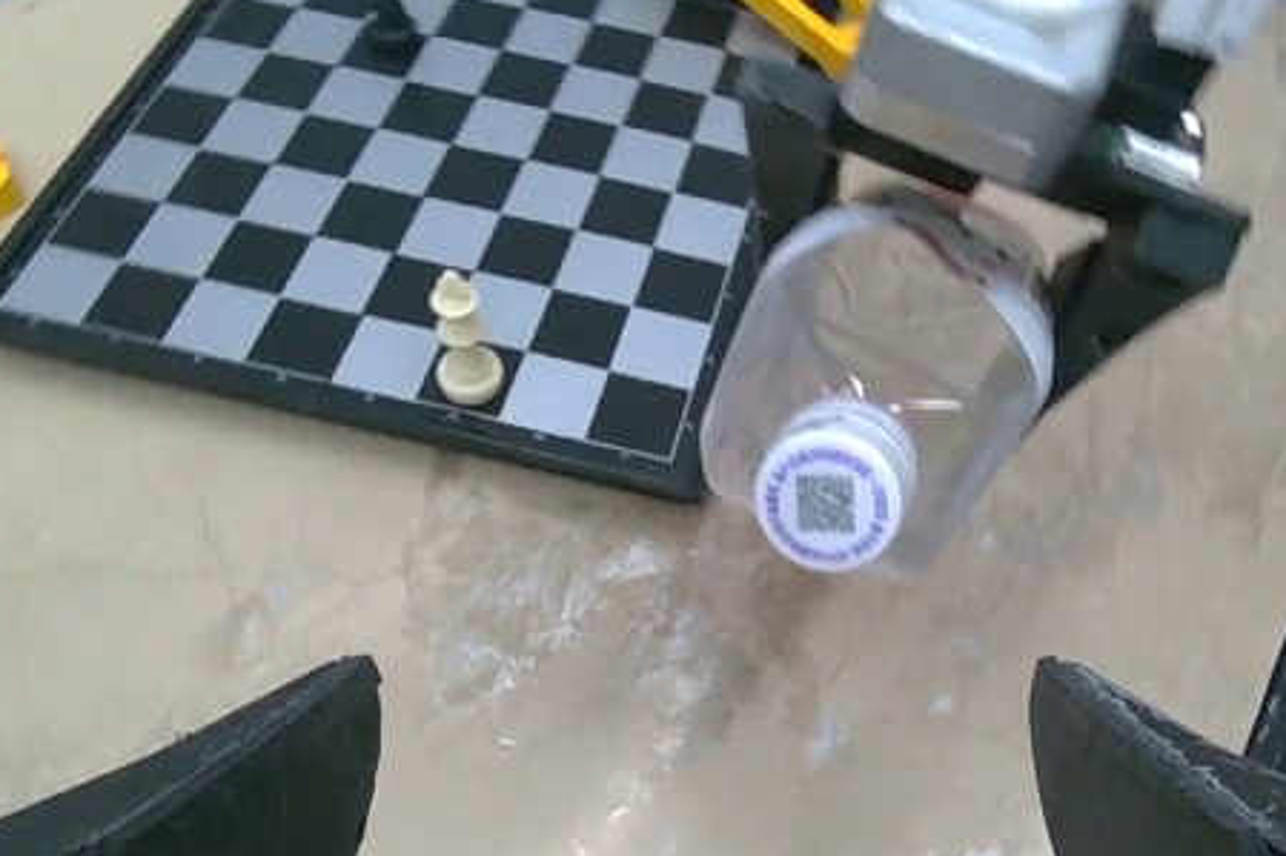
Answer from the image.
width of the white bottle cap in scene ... 28 mm
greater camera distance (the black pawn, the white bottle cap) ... the black pawn
